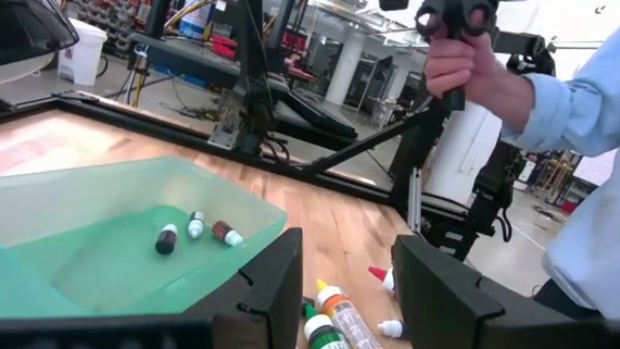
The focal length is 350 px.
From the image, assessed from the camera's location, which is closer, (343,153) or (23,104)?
(23,104)

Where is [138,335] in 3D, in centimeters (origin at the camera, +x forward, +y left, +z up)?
(3.5, 1.7, -1.6)

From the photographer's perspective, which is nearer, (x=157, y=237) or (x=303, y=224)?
(x=157, y=237)

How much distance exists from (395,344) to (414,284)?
30.3 cm

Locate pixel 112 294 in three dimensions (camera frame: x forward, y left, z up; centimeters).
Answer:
(30.4, 17.1, -10.3)

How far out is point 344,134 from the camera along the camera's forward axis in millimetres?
836

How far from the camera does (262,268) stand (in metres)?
0.077

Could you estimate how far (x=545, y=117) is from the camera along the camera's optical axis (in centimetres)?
46.5

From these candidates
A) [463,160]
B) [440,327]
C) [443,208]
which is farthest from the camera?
[463,160]

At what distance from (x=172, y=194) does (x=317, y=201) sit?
254mm

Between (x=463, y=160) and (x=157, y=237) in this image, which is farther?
(x=463, y=160)

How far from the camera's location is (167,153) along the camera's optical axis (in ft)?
2.048

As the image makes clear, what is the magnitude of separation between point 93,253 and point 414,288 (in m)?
0.349

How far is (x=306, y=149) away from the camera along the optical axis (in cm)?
82.2

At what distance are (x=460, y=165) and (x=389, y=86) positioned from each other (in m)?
1.701

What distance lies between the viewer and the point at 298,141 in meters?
0.825

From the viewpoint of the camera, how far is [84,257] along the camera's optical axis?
33.2 centimetres

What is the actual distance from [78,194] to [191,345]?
387mm

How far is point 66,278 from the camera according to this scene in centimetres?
30.3

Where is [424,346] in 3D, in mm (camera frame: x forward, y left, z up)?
(82, -27, -41)

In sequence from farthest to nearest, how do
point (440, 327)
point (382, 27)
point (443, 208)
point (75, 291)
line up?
point (382, 27), point (443, 208), point (75, 291), point (440, 327)

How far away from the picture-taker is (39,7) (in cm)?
25.0

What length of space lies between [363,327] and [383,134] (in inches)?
19.10
